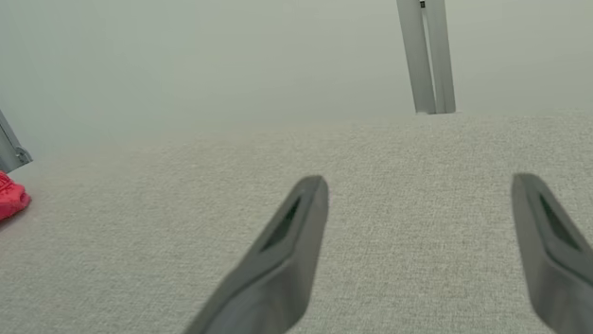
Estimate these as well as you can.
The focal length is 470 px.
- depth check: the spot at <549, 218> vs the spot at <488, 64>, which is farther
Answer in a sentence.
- The spot at <488, 64> lies farther out.
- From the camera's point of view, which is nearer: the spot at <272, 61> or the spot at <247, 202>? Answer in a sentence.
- The spot at <247, 202> is nearer.
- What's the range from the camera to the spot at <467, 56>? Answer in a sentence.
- It's 73.0 cm away.
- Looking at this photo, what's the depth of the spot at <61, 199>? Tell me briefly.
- Depth: 53.7 cm.
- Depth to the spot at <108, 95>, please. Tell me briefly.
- Somewhere near 110.8 cm.
